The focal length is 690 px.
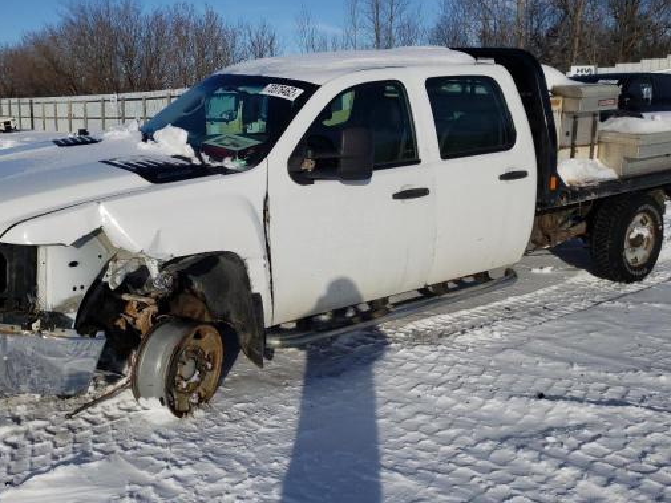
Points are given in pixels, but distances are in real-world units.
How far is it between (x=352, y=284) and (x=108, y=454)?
1.84m

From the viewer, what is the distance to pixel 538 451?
12.0 feet

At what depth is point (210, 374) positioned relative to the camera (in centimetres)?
412

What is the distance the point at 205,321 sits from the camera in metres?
4.10

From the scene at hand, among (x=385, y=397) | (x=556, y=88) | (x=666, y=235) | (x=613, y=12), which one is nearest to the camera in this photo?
(x=385, y=397)

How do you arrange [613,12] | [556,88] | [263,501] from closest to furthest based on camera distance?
1. [263,501]
2. [556,88]
3. [613,12]

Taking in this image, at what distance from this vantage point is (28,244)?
3.34 m

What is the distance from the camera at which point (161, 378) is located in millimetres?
3773

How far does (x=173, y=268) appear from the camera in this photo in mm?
3744

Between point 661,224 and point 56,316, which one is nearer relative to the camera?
point 56,316

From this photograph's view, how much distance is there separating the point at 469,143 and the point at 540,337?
1556 mm

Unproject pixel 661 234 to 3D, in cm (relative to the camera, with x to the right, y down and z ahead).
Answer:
(317, -17, 686)

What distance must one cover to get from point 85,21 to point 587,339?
44.5 meters

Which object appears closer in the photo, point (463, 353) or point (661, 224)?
point (463, 353)

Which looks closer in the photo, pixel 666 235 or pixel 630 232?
pixel 630 232

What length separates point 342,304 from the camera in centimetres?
461

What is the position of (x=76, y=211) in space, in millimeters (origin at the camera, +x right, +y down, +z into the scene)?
(-1287, -198, 3387)

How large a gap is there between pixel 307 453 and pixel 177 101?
9.46ft

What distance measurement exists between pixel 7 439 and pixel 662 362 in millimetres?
4143

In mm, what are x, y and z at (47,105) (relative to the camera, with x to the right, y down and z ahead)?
(-17103, -8664, 40162)

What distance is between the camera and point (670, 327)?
5.49 meters

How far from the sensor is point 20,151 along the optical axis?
4.55 meters

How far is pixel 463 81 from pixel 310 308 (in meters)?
2.10
